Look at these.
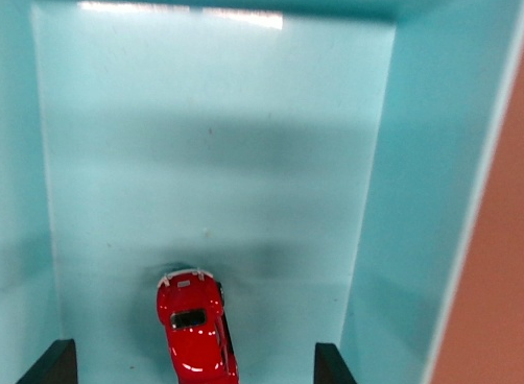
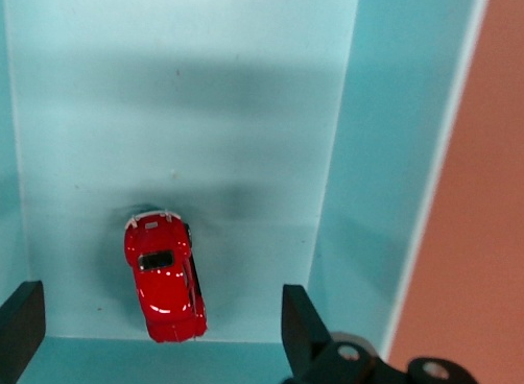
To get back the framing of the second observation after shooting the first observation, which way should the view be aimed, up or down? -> down
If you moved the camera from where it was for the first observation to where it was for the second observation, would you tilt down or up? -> down
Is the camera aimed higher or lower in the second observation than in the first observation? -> lower
